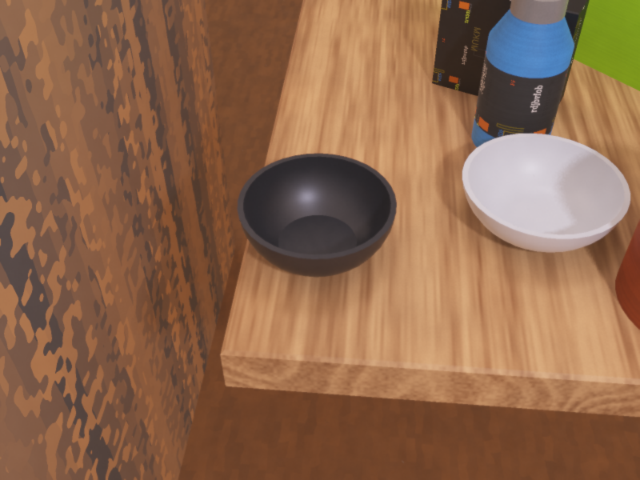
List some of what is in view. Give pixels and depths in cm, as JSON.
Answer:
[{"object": "bowl", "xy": [544, 191], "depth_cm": 42.0}]

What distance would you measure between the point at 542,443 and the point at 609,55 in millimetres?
685

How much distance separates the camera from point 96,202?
64.4cm

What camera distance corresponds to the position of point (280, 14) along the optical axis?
77.35 inches

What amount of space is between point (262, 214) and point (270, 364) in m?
0.087

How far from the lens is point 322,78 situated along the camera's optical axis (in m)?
0.518

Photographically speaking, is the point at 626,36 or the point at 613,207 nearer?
the point at 613,207

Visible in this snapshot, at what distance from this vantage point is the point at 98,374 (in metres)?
0.673

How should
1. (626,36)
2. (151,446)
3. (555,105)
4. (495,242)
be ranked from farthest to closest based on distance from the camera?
(151,446) > (626,36) > (555,105) > (495,242)

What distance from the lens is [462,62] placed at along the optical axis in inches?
19.22

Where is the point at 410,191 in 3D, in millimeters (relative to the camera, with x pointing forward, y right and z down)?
(428, 53, -29)

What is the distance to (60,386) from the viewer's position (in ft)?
1.938

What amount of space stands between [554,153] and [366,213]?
0.389ft

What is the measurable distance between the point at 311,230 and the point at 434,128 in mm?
128

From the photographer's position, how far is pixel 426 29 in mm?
568

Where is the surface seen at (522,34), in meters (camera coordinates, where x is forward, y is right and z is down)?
(0.397, 0.111, -0.113)

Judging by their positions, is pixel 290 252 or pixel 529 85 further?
pixel 529 85

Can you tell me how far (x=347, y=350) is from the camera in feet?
1.131
